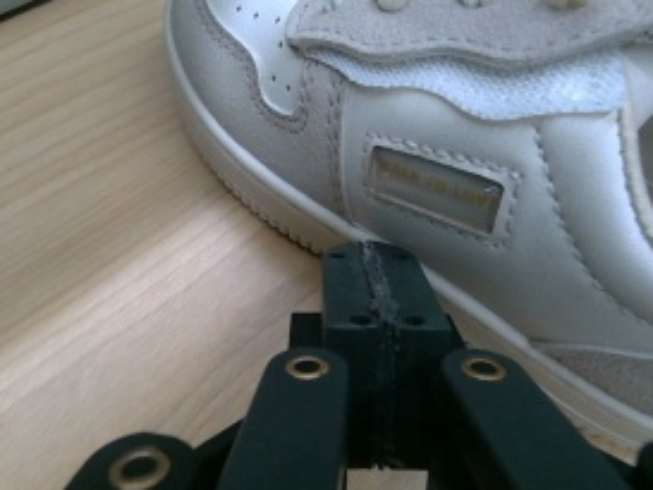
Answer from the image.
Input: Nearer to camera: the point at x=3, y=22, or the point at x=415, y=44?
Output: The point at x=415, y=44
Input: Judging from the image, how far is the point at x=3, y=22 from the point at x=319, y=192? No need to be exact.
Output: 12cm
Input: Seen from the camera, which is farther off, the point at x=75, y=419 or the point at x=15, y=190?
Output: The point at x=15, y=190
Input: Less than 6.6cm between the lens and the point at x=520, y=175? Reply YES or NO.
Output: NO
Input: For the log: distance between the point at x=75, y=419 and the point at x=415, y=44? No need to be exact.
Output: 10cm
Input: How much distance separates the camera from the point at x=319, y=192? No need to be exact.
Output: 10cm
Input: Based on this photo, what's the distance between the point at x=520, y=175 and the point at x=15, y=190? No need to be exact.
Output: 12cm
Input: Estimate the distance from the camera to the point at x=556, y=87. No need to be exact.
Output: 9cm
